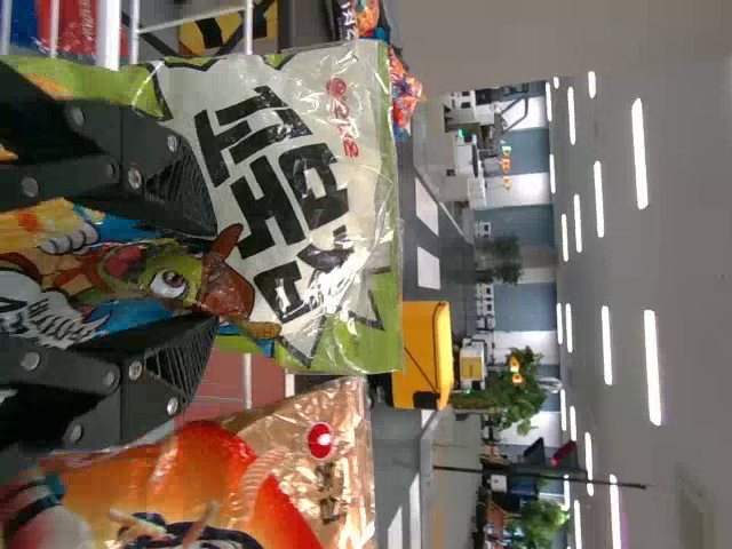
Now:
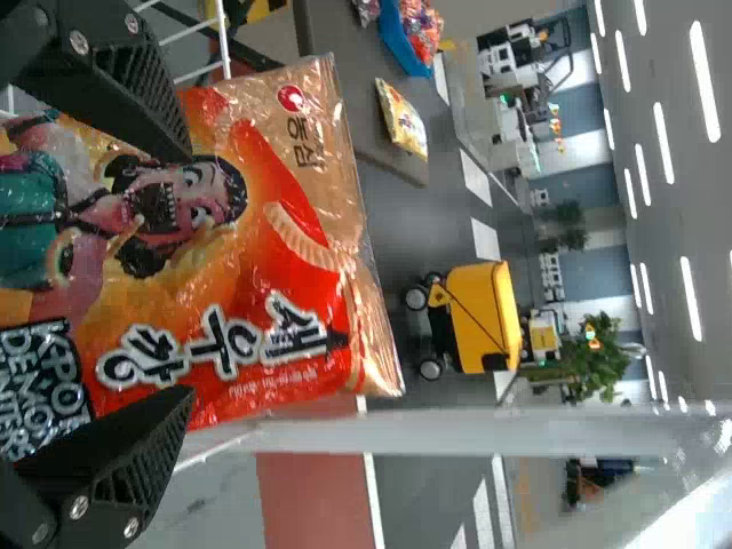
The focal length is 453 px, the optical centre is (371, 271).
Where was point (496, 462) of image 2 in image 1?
[414, 491]
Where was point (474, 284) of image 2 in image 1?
[415, 322]
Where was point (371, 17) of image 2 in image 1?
hidden
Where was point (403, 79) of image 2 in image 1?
hidden
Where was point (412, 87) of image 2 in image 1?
hidden
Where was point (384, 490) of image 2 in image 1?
hidden
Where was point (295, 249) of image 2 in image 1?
out of view
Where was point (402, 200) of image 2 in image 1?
hidden
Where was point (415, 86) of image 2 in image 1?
hidden
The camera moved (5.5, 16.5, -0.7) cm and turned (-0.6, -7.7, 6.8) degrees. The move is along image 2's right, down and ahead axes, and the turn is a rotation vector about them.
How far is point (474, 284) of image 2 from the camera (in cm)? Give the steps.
Match in image 1: (415, 322)
Lens distortion: small
Corrected for the turn = (415, 322) rotated by (0.6, 7.7, -6.8) degrees = (483, 309)
Shift in y = 309 - 284 = 25 px
Pixels from centre = 309 - 271 = 38 px
Depth = (focal length * move down - pixels from centre * move ahead) / shift = (453 * 16.5 - 38 * (-0.7)) / 25 = (7474.5 - (-26.6)) / 25 = 7501.1 / 25 = 300.0 cm
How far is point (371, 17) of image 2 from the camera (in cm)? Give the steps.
Match in image 1: hidden, so can't triangulate
Depth by eye ≈ 121.8 cm
